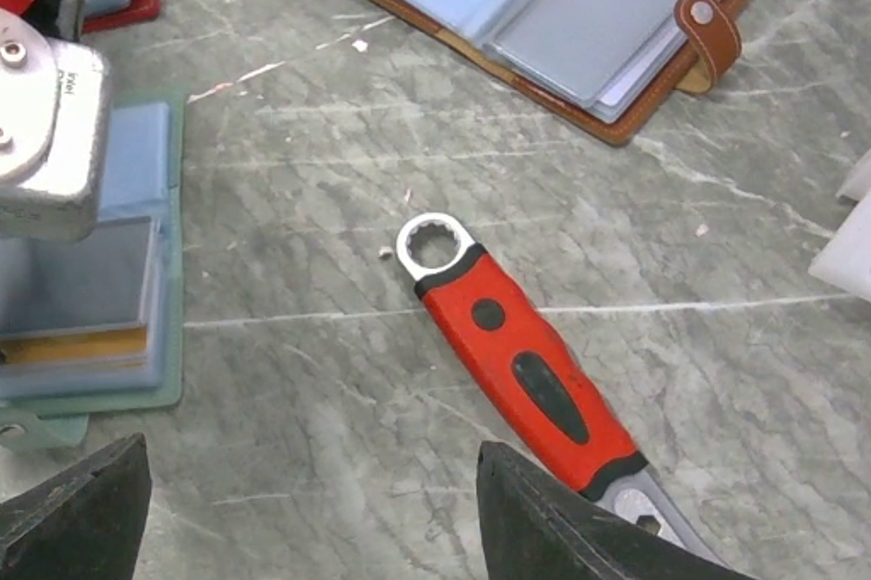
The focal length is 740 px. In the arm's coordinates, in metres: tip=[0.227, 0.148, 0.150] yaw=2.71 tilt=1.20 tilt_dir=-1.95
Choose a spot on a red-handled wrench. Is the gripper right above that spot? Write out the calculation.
Red-handled wrench: pixel (511, 349)
Going straight down, the gripper lands at: (373, 536)
Error right in the image ≈ 0.055 m
Error up in the image ≈ 0.068 m
Image right, in the arm's axes = (cos(yaw), sin(yaw)) = (cos(2.71), sin(2.71)) = (-0.908, 0.418)
Image up, in the arm's axes = (-sin(yaw), cos(yaw)) = (-0.418, -0.908)
Move = error right × image right + error up × image up = 0.055 × (-0.908, 0.418) + 0.068 × (-0.418, -0.908) = (-0.078, -0.039) m
New position = tip + move = (0.227, 0.148) + (-0.078, -0.039) = (0.149, 0.109) m
Distance to move = √((-0.078)² + (-0.039)²) = 0.087 m
Lined up (within 0.02 m)? 0.087 ≥ 0.02, so no
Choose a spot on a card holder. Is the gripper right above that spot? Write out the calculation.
Card holder: pixel (706, 14)
Going straight down, the gripper lands at: (373, 536)
Error right in the image ≈ 0.142 m
Error up in the image ≈ 0.205 m
Image right, in the arm's axes = (cos(yaw), sin(yaw)) = (cos(2.71), sin(2.71)) = (-0.908, 0.418)
Image up, in the arm's axes = (-sin(yaw), cos(yaw)) = (-0.418, -0.908)
Move = error right × image right + error up × image up = 0.142 × (-0.908, 0.418) + 0.205 × (-0.418, -0.908) = (-0.215, -0.127) m
New position = tip + move = (0.227, 0.148) + (-0.215, -0.127) = (0.012, 0.021) m
Distance to move = √((-0.215)² + (-0.127)²) = 0.250 m
Lined up (within 0.02 m)? 0.250 ≥ 0.02, so no
